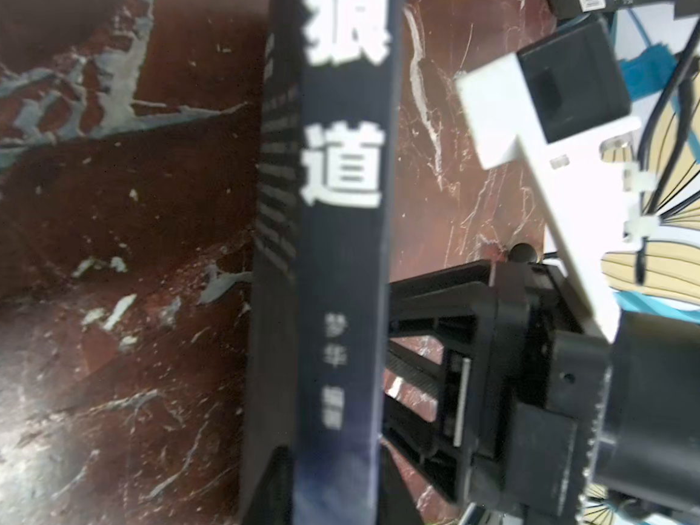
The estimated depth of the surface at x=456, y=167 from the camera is 0.306 m.
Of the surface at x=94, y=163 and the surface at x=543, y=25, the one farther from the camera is the surface at x=543, y=25.
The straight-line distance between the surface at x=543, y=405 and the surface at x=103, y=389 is 0.133 m.
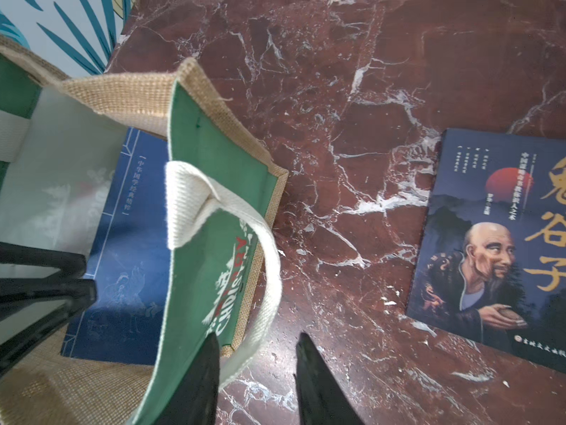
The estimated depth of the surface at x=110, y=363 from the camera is 0.196 m.
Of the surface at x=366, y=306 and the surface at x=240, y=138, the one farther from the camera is the surface at x=366, y=306.
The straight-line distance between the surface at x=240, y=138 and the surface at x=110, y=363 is 0.216 m.
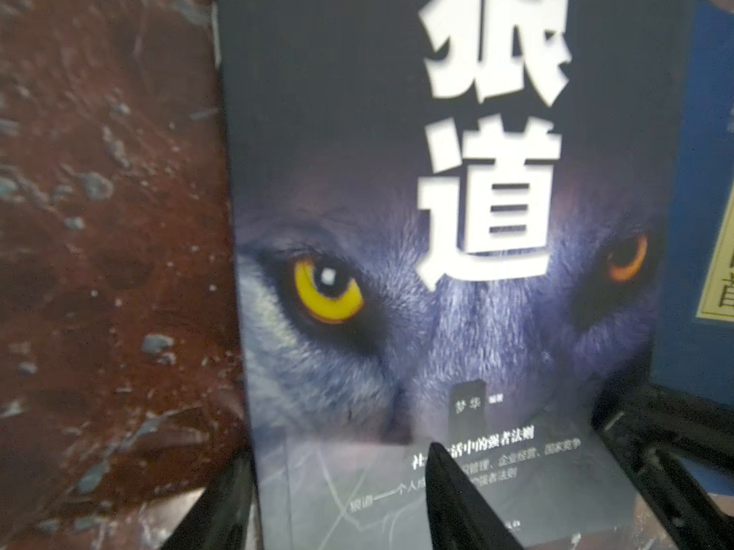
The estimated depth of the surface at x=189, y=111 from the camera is 0.071 m.
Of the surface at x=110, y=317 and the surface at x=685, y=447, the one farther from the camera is the surface at x=685, y=447.
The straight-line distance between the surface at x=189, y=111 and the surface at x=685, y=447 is 0.173 m.
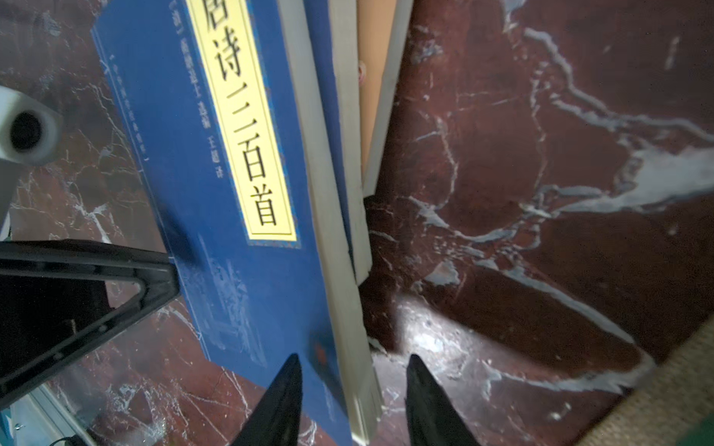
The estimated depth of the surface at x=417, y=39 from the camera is 0.103 m.
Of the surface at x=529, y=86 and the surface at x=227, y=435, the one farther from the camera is the surface at x=227, y=435.
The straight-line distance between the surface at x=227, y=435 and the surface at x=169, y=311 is 0.098 m.
